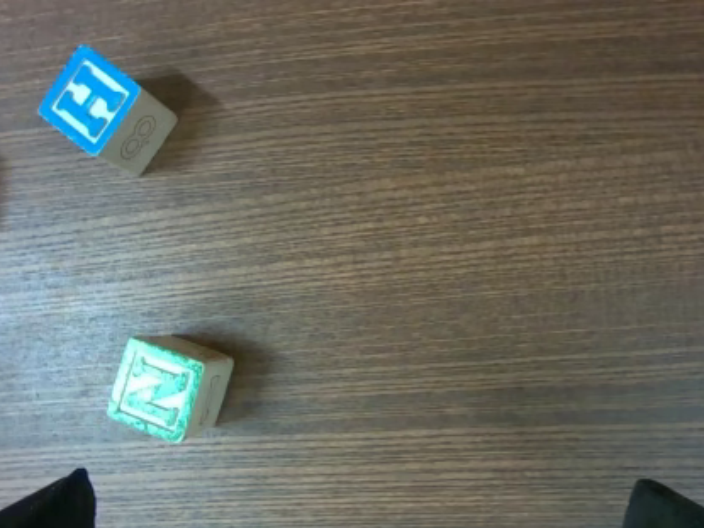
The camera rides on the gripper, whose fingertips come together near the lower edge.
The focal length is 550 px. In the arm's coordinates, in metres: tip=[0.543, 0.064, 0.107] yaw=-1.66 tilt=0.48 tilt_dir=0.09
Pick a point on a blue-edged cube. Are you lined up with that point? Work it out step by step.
Blue-edged cube: at (114, 119)
Going straight down, the gripper lands at: (389, 410)
Gap right in the image ≈ -0.095 m
Gap up in the image ≈ 0.103 m
Image right, in the arm's axes = (cos(yaw), sin(yaw)) = (cos(-1.66), sin(-1.66)) = (-0.089, -0.996)
Image up, in the arm's axes = (-sin(yaw), cos(yaw)) = (0.996, -0.089)
Move = gap right · image right + gap up · image up = -0.095 · (-0.089, -0.996) + 0.103 · (0.996, -0.089) = (0.111, 0.085) m
New position = tip + move = (0.543, 0.064) + (0.111, 0.085) = (0.654, 0.149) m
Distance to move = √(0.111² + 0.085²) = 0.140 m
Lined up (within 0.02 m)? 0.140 ≥ 0.02, so no
